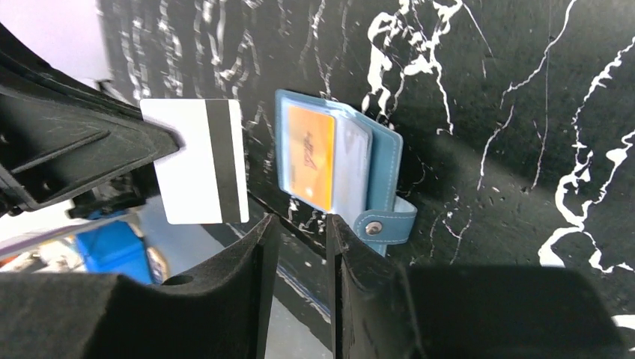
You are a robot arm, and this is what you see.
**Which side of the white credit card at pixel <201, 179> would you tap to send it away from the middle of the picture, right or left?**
Right

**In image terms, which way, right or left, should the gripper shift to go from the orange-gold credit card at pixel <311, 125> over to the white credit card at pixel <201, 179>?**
Left

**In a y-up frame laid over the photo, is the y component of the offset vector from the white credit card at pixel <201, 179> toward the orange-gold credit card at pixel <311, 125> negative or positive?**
Positive

